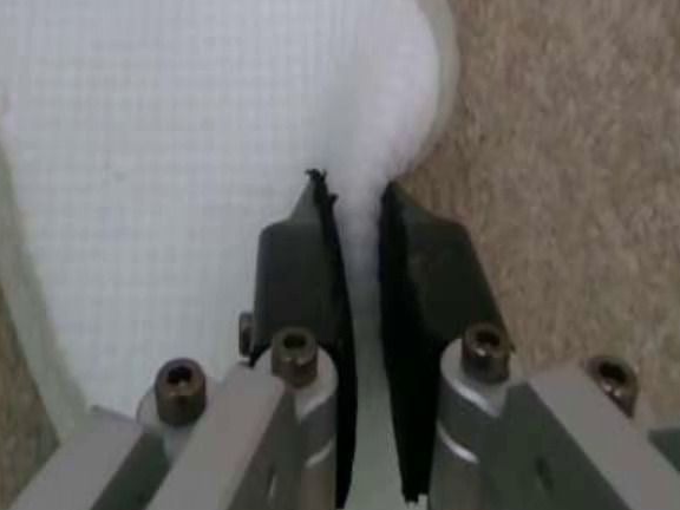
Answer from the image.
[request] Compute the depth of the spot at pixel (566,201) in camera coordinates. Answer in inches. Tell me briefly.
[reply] 6.1 in from the camera.
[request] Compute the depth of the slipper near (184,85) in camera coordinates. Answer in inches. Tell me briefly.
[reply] 5.9 in from the camera.
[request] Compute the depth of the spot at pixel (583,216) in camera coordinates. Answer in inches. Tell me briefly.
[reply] 6.0 in from the camera.
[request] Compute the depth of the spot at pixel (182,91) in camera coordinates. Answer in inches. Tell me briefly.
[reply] 5.9 in from the camera.
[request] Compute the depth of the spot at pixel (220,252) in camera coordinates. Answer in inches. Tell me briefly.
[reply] 5.5 in from the camera.
